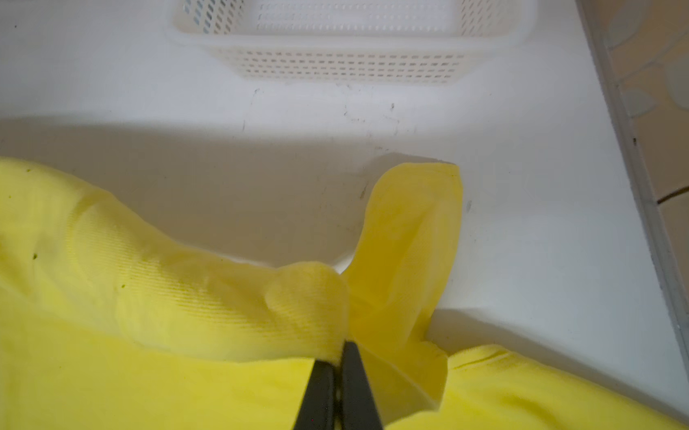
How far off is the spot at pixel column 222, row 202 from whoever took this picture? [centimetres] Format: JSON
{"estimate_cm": 32.3}
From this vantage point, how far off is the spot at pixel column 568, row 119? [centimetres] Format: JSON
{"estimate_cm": 32.9}
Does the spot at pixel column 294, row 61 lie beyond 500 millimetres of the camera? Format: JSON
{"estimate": false}
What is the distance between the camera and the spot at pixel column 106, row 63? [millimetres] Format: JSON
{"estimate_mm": 379}
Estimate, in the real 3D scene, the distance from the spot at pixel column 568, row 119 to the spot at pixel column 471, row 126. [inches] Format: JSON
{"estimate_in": 4.3}
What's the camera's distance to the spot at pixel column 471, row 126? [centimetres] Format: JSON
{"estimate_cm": 33.1}
